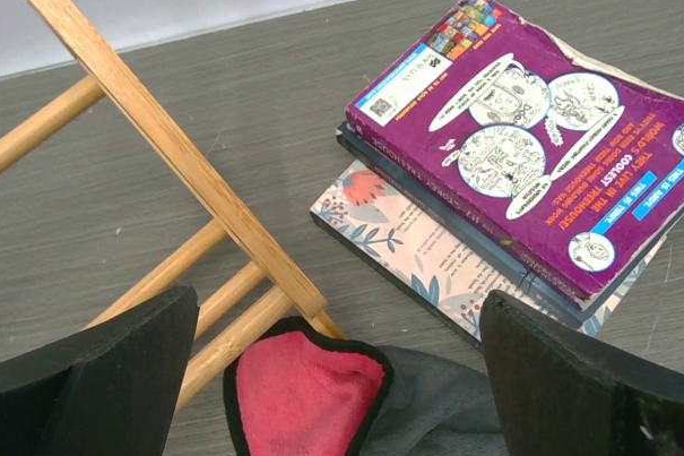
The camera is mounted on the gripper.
(1) I need the width of the purple book seen at column 561, row 153. [cm] Digits only.
Solution: 13.0
(2) how long the purple book seen at column 561, row 153 in real life
[cm] Digits only.
Solution: 19.7
(3) Depth to the floral book seen at column 365, row 213, please. [cm] Digits only.
Solution: 34.4
(4) how far away is the purple book seen at column 561, row 153 from the camera in this shot
[cm] Digits only.
Solution: 28.9
